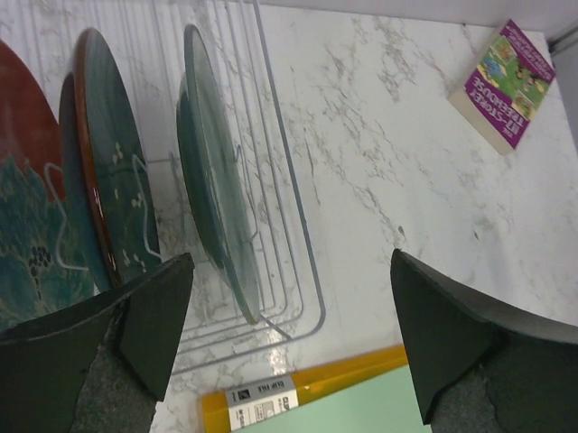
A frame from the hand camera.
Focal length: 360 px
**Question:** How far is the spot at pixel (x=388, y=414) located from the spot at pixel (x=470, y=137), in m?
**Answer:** 0.408

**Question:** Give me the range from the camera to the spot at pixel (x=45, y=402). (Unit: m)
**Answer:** 0.064

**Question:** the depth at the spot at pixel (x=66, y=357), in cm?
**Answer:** 6.8

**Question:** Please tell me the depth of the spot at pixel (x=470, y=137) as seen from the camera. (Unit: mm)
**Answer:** 538

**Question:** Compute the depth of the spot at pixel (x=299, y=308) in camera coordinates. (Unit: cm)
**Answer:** 40.2

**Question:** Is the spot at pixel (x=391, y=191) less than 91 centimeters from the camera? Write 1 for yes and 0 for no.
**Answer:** 1

